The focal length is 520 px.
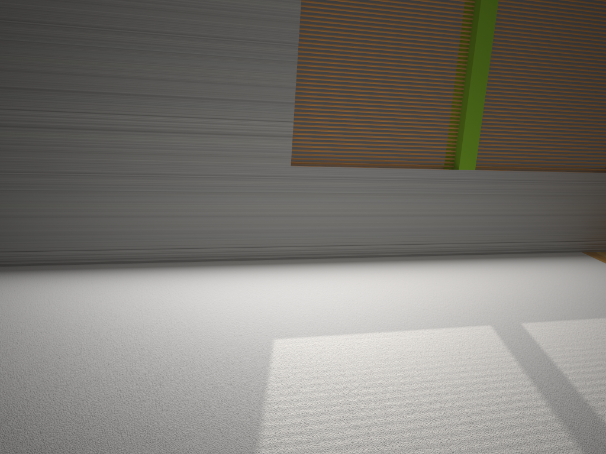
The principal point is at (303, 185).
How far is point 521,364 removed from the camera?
97.8 inches

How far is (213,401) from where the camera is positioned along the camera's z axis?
2.05 metres

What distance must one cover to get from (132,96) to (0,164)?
859 mm

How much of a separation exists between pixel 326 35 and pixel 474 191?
1.60 m

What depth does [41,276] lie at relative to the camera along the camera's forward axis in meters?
3.10

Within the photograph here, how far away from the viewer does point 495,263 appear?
12.7ft

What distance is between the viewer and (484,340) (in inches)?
106

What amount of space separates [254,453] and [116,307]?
131 cm

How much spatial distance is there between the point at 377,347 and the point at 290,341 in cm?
42

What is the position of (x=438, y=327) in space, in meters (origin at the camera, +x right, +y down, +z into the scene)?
(0.72, 0.76, 2.80)

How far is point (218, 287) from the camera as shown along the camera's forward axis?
10.2 feet

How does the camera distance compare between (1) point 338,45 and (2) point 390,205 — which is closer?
(1) point 338,45

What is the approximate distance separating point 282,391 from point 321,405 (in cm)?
18

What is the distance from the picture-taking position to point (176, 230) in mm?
3424

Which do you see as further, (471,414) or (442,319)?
(442,319)

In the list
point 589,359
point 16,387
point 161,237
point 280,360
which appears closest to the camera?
point 16,387

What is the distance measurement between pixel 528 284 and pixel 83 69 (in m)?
3.15

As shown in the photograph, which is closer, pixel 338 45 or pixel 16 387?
pixel 16 387

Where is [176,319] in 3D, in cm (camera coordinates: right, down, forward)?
(-65, 69, 269)

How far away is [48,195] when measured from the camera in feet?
10.4

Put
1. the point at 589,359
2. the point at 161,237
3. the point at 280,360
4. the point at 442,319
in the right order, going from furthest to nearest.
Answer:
the point at 161,237 > the point at 442,319 > the point at 589,359 > the point at 280,360

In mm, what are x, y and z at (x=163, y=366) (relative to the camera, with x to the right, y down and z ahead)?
(-603, 787, 2263)

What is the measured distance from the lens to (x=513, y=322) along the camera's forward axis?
2922 mm
